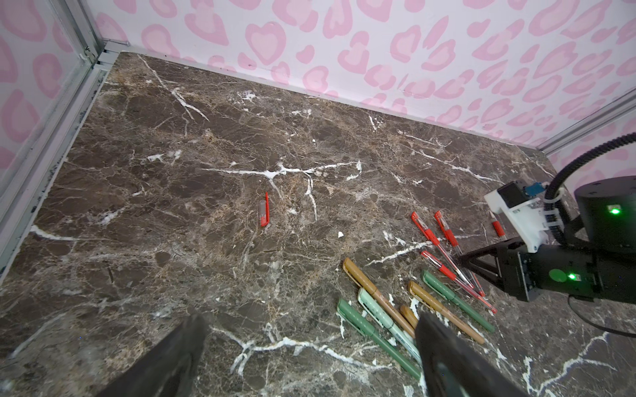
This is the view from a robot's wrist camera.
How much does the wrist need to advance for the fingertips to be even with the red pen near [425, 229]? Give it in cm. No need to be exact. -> 27 centimetres
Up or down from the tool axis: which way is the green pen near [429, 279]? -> down
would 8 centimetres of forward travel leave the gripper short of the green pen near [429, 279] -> yes
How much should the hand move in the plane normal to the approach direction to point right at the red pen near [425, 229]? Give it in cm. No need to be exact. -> 21 centimetres to the right, then 14 centimetres down
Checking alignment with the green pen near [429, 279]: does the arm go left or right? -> right
